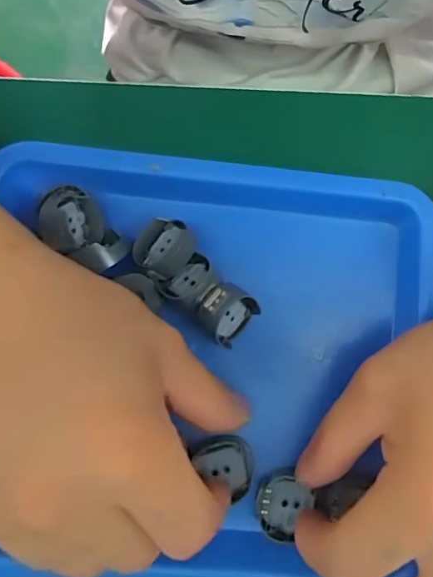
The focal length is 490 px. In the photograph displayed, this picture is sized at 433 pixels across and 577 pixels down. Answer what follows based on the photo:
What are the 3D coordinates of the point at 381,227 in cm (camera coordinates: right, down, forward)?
(8.8, -3.2, 24.7)

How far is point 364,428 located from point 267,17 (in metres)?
0.232

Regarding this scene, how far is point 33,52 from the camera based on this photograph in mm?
1049

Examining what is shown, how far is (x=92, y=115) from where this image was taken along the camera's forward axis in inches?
10.82

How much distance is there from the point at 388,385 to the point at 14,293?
137 millimetres

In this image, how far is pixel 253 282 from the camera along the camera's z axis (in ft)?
0.878

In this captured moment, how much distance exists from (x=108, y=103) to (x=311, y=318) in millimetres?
164

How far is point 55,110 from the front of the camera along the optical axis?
0.875ft

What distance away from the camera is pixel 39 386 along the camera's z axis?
0.177 metres

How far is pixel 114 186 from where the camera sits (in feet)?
0.875

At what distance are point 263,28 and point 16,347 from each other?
22.0cm

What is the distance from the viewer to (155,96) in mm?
283

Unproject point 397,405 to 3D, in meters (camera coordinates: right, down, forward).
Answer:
(0.067, 0.041, 0.182)

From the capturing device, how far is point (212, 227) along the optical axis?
271 mm

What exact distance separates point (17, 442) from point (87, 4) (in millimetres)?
1159

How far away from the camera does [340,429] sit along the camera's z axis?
0.665 ft

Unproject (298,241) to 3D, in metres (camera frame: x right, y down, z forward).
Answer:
(0.045, -0.026, 0.264)

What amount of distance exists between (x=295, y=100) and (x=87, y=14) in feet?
3.178
